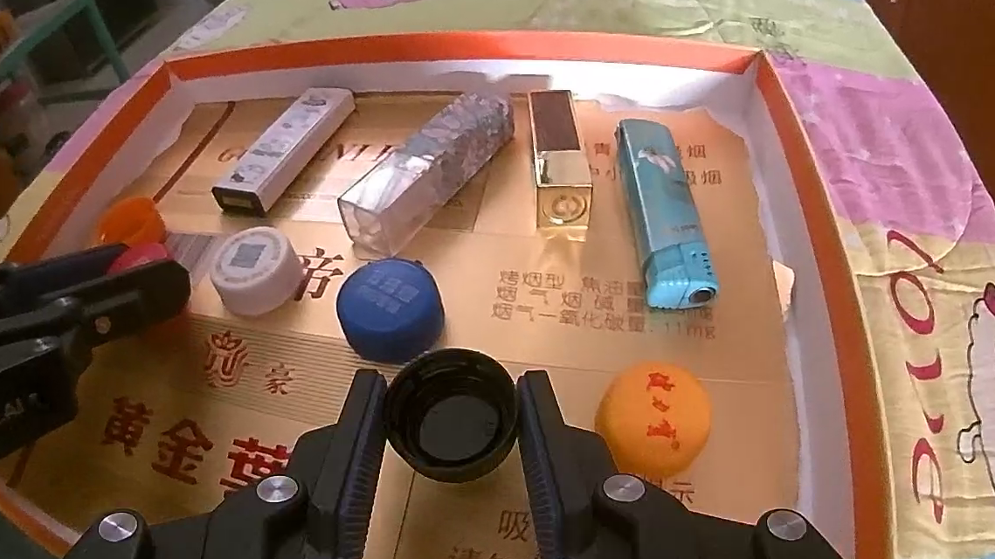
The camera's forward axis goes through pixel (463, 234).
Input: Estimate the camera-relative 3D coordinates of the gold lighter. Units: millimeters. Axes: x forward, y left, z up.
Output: 174, -34, 29
